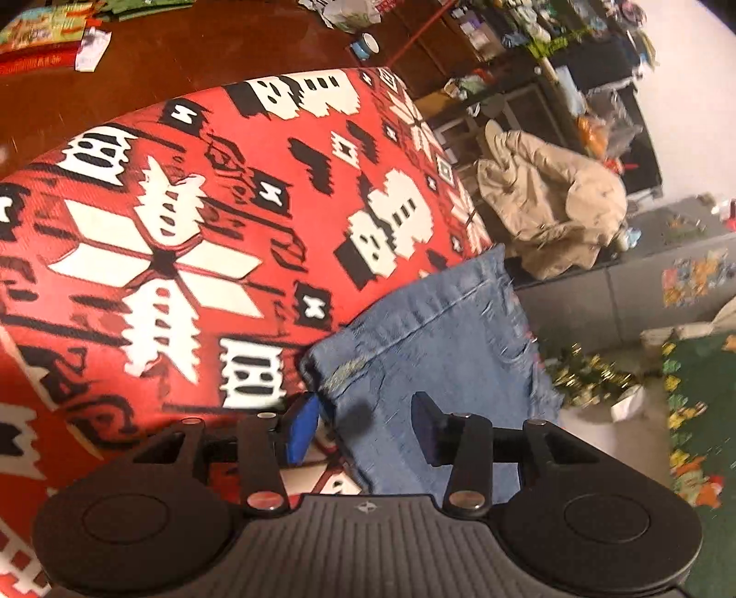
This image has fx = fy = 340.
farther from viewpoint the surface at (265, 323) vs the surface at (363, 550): The surface at (265, 323).
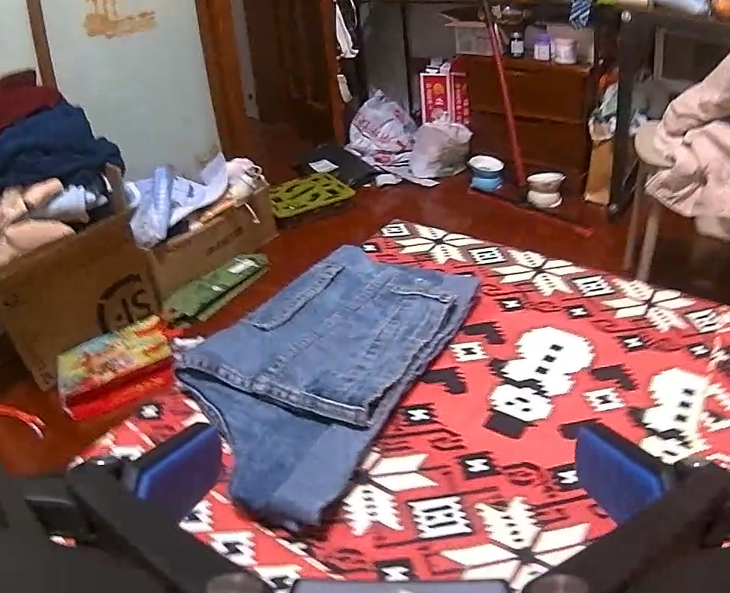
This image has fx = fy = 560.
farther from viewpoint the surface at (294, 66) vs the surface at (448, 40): The surface at (294, 66).
